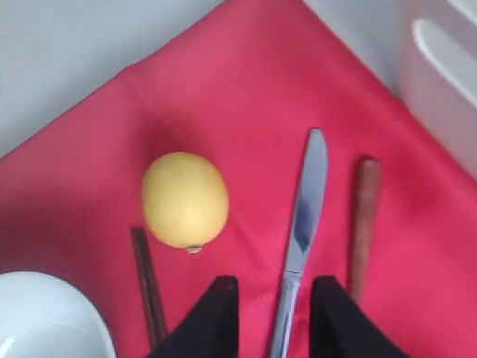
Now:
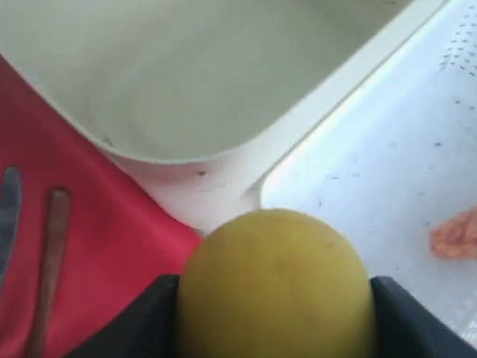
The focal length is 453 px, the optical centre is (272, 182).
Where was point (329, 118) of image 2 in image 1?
out of view
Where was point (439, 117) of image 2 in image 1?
out of view
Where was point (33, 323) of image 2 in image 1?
[345, 290]
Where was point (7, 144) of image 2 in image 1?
[315, 107]
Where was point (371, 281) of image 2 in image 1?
on the gripper
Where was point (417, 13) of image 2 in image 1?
out of view
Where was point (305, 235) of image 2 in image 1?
moved
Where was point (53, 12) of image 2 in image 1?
out of view
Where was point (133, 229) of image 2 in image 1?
[453, 211]
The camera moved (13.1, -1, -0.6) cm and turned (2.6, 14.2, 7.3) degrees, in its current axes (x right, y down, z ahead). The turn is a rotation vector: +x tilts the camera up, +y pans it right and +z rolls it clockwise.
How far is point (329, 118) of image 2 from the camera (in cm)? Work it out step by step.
Same point in image 1: out of view, so can't triangulate
Estimated depth ≈ 23.7 cm
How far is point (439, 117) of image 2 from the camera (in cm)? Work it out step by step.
Same point in image 1: out of view, so can't triangulate
Estimated depth ≈ 33.4 cm
